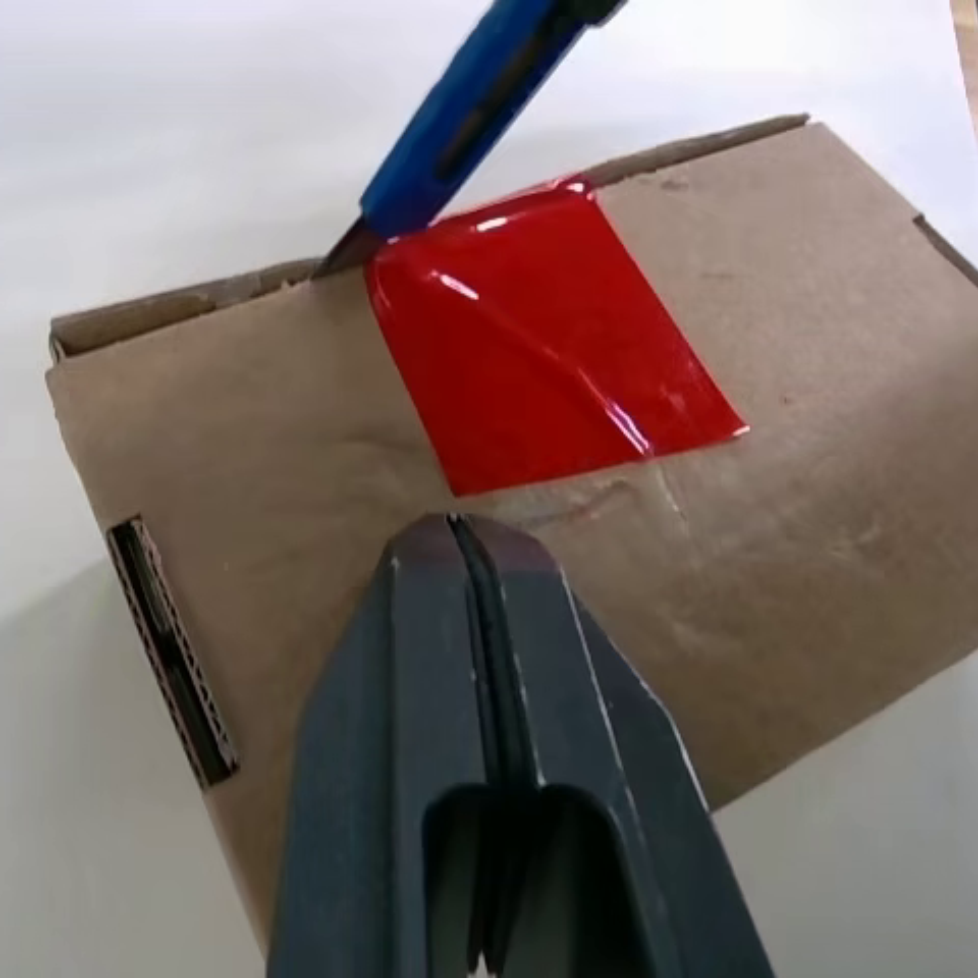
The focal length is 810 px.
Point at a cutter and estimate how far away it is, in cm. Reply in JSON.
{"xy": [465, 115], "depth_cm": 10.4}
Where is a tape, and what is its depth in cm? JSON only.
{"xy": [549, 351], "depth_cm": 12.0}
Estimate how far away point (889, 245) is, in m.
0.14
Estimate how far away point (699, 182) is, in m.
0.14
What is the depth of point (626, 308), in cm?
12.6
